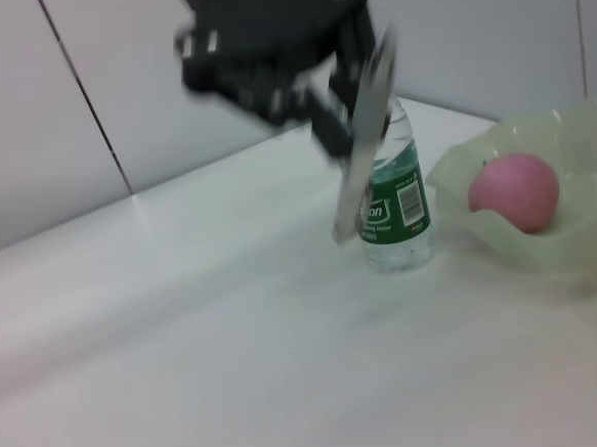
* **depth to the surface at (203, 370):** 0.458 m
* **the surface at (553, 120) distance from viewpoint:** 0.544 m
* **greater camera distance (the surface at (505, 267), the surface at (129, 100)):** The surface at (129, 100)
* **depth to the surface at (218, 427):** 0.400 m
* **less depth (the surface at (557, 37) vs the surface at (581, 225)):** The surface at (581, 225)
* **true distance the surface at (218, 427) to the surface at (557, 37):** 0.455 m
